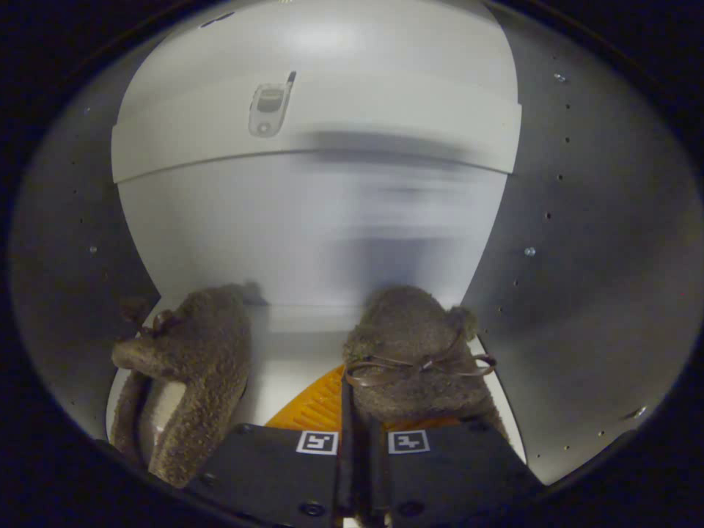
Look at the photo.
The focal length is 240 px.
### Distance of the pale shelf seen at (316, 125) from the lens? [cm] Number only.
12.8

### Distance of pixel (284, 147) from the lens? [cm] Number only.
13.6

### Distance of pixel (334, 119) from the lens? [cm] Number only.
12.6

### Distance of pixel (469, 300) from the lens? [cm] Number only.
20.5

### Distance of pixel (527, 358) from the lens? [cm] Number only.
11.6

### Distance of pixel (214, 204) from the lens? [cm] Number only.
15.7

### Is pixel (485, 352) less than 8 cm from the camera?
No.

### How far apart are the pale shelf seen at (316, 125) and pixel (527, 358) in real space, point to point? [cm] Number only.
22.3

